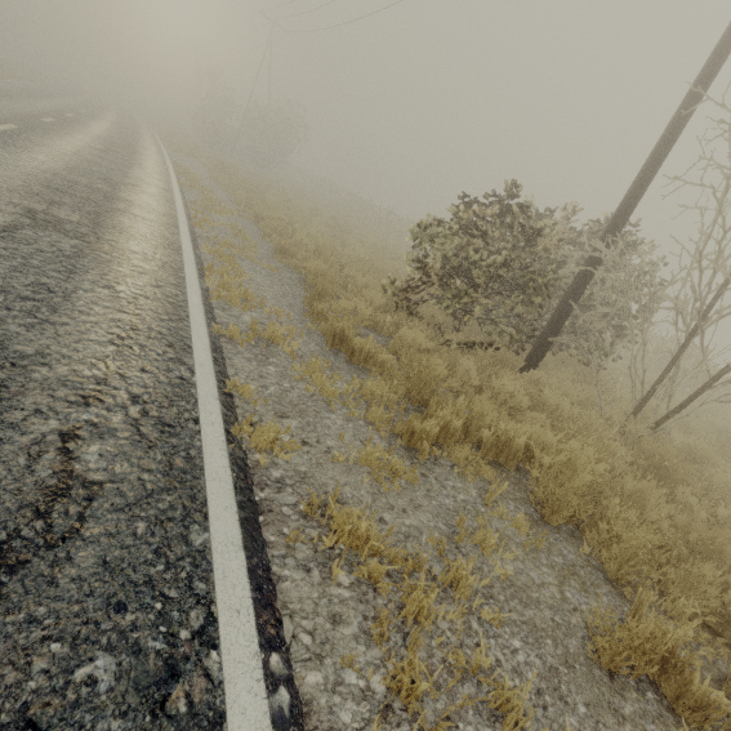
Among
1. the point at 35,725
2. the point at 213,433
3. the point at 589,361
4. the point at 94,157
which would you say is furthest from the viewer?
the point at 94,157

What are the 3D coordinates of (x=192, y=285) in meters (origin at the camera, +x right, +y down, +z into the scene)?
(-2.24, -1.05, 5.43)

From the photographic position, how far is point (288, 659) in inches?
77.2

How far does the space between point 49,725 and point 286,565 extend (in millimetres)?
1153

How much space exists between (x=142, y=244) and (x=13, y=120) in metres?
8.95

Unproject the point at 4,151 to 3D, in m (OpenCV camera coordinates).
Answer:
(-6.52, -3.89, 7.57)

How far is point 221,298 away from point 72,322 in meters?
2.21

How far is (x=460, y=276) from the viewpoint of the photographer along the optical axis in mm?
7679

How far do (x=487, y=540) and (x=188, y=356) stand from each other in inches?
117

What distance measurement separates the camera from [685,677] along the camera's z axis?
8.25ft

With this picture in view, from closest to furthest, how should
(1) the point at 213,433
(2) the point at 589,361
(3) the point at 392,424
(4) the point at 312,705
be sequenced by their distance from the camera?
(4) the point at 312,705, (1) the point at 213,433, (3) the point at 392,424, (2) the point at 589,361

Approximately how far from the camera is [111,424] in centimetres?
266

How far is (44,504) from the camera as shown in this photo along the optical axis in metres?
2.03

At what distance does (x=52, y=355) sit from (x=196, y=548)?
1.91 meters

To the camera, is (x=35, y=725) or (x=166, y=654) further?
(x=166, y=654)

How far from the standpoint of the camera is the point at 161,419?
2.90m

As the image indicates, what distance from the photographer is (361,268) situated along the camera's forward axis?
10.2 meters

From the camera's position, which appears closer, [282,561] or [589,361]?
[282,561]

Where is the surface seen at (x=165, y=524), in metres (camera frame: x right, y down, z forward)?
(-1.03, 0.82, 2.21)

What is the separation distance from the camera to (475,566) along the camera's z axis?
2997mm

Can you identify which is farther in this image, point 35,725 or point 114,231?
point 114,231
